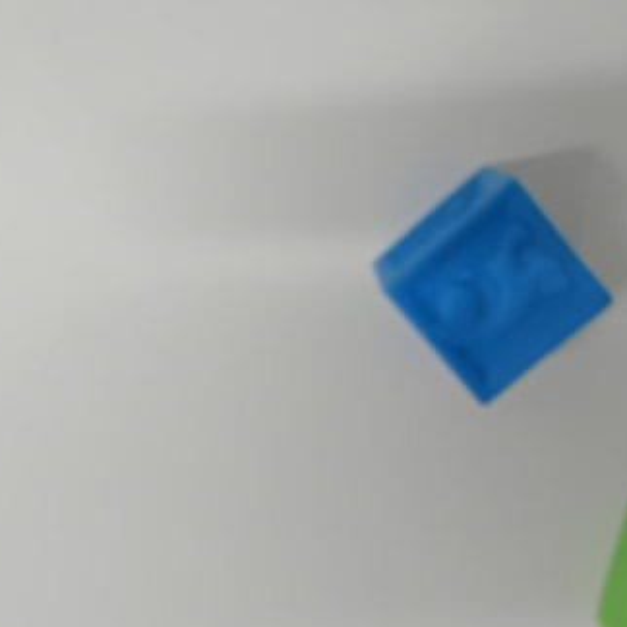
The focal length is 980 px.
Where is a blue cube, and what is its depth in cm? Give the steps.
Position in the image: (486, 277)
Edges: (427, 335), (554, 229)
Size in the image = sqrt((554 - 427)**2 + (335 - 229)**2) = 165 px
Physical size ~ 5.3 cm
Distance from the camera = focal length * physical size / size in the image = 980 * 5.3 / 165 = 31.5 cm
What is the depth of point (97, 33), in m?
0.342
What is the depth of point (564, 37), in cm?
34.5
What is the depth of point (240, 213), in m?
0.358
